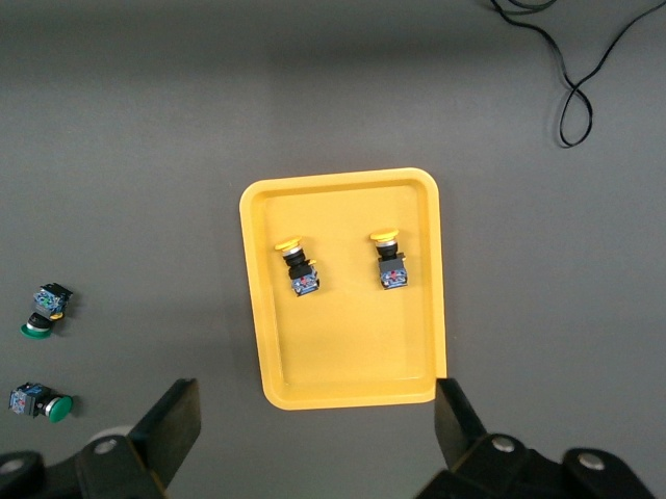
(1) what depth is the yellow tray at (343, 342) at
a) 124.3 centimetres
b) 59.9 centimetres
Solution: b)
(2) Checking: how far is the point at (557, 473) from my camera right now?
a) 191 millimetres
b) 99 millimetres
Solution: b)
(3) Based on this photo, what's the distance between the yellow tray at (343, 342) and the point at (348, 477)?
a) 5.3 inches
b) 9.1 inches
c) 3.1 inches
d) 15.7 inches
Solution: b)
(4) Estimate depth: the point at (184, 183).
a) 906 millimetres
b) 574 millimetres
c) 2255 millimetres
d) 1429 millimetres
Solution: b)
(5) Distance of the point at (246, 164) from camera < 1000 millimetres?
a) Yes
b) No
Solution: a)
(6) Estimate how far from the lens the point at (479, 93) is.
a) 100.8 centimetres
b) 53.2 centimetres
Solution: b)
